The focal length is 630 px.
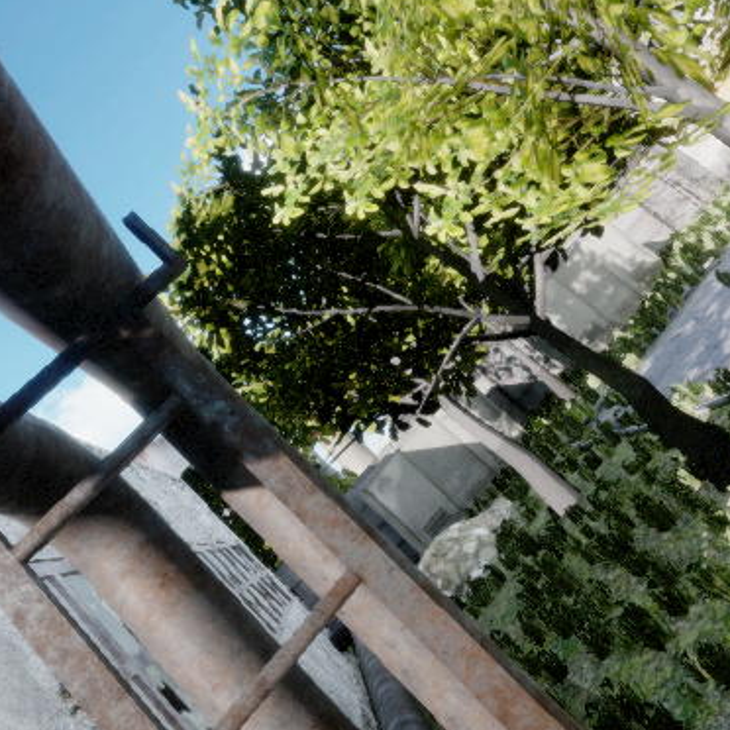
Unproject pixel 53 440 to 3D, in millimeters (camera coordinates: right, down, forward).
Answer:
(-1842, 424, 3694)

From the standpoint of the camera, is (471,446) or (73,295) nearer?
(73,295)

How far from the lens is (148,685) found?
5844 mm

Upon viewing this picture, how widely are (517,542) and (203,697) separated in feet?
34.7

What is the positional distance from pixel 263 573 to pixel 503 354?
13622 mm

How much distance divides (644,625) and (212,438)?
5508mm

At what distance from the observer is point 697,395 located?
11.9m

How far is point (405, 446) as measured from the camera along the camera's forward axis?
877 inches

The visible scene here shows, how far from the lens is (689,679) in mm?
6556

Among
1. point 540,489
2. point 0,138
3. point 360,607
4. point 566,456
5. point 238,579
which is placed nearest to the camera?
point 0,138

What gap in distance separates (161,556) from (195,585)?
0.93 feet

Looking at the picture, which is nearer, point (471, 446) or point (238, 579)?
point (238, 579)

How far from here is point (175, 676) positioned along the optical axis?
160 inches

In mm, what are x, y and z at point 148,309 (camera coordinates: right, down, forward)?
(-1117, -300, 3147)

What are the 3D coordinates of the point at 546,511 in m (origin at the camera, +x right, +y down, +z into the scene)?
(4.07, 3.21, 15.02)

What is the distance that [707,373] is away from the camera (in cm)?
1242

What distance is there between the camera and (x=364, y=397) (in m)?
8.04

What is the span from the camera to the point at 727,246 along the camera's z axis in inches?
757

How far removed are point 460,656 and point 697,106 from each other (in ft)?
12.9

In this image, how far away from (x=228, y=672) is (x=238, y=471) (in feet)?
3.80

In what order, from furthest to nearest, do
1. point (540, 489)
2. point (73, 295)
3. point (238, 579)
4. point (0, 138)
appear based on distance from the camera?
point (238, 579) > point (540, 489) > point (73, 295) > point (0, 138)

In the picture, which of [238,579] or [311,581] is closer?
[311,581]

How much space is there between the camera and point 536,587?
11.3 metres
